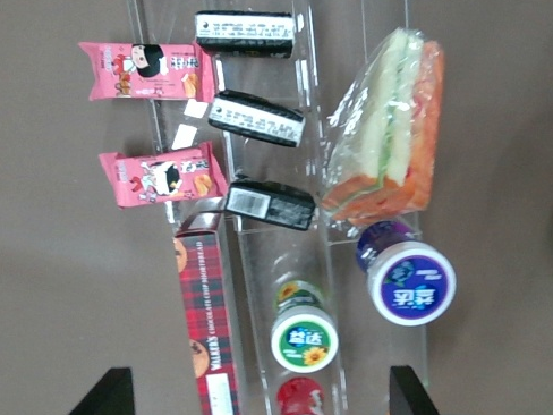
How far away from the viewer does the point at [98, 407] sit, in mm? Around 114 mm.
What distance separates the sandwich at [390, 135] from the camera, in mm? Around 256 mm.
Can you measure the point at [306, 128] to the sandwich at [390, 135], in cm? Around 23.6 cm.
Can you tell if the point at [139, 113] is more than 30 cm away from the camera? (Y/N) Y.
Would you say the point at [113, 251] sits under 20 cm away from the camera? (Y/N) N.
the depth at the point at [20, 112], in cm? Around 48.9 cm.
